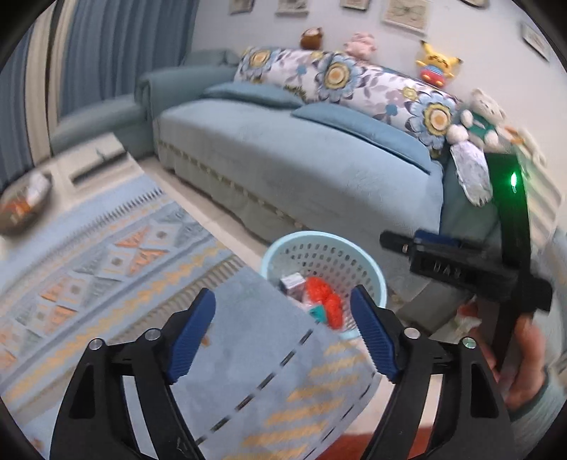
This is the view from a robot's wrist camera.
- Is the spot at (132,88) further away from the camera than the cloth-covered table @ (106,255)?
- Yes
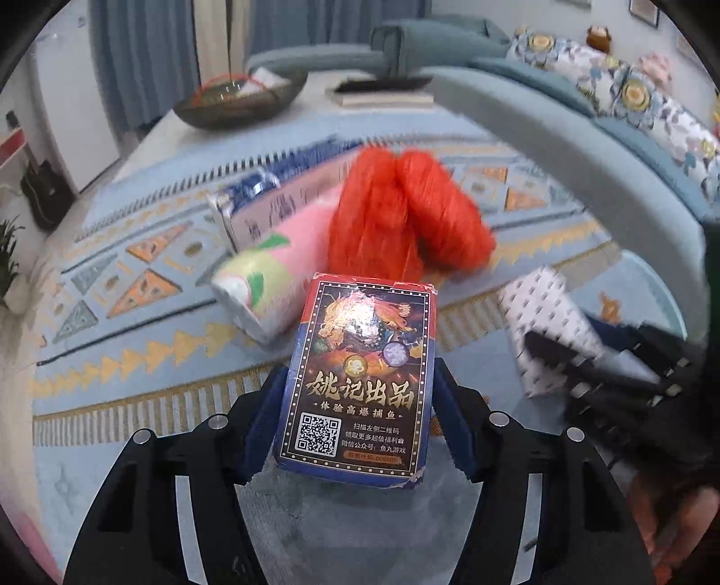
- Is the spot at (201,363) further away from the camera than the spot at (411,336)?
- Yes
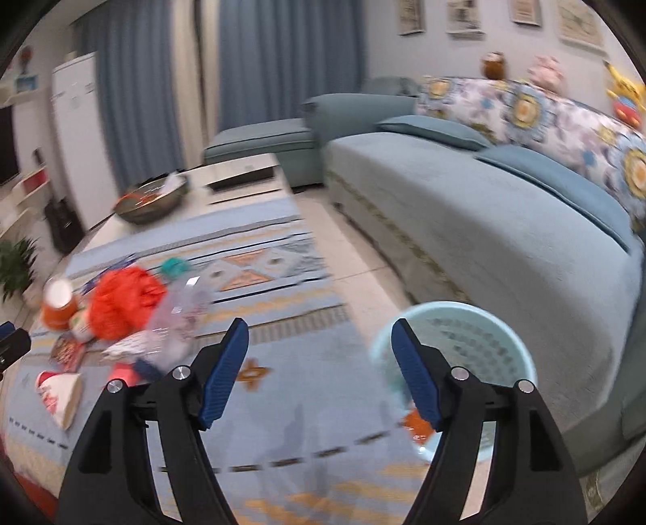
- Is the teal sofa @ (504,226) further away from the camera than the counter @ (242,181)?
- No
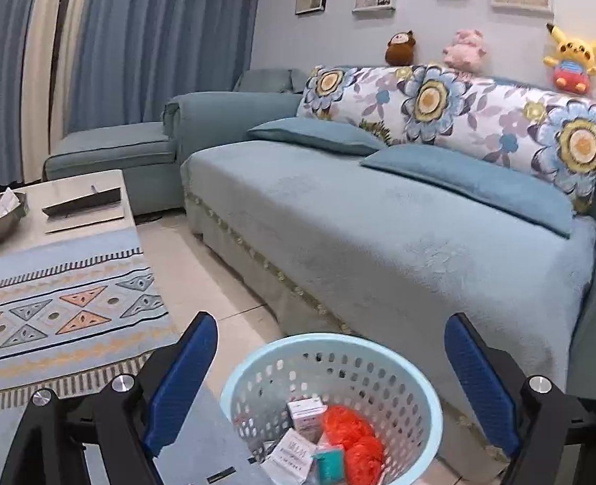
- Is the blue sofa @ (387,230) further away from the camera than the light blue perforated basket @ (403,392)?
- Yes
